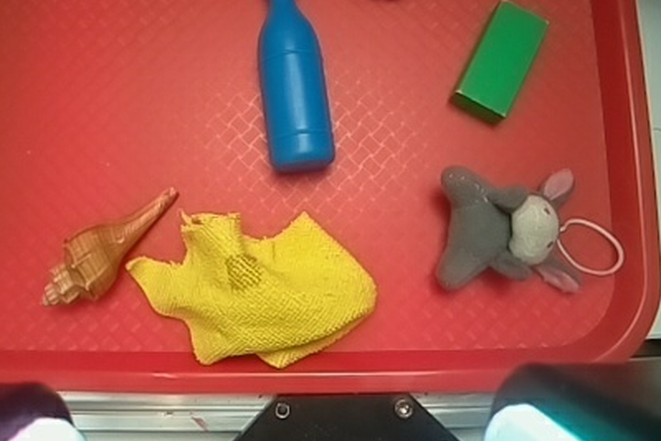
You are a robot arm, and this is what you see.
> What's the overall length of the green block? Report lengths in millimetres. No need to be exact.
65
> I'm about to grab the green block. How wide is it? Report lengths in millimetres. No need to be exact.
31
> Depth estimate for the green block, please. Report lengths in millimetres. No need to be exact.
285
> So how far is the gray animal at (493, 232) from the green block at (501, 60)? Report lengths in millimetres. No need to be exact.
94
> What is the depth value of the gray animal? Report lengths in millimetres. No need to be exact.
263
